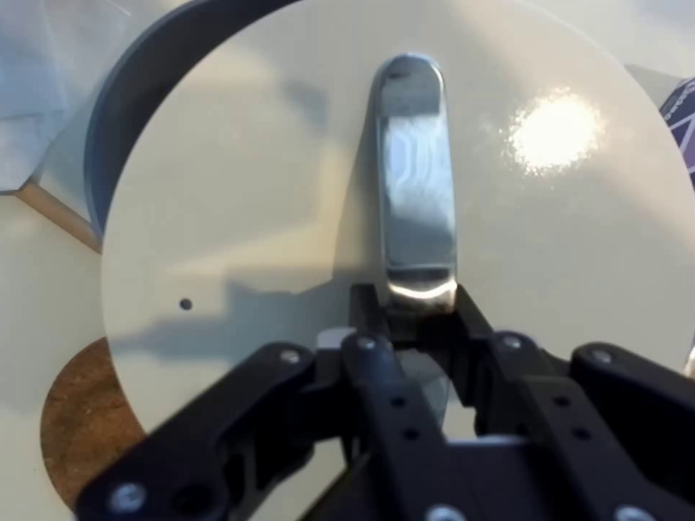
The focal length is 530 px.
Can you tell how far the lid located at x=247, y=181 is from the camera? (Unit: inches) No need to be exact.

7 in

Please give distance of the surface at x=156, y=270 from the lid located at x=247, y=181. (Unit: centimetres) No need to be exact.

4 cm

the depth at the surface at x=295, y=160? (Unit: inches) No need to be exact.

7 in

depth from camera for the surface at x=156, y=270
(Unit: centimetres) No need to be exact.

18 cm

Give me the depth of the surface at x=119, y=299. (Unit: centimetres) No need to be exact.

18 cm

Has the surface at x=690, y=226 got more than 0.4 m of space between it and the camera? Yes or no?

no

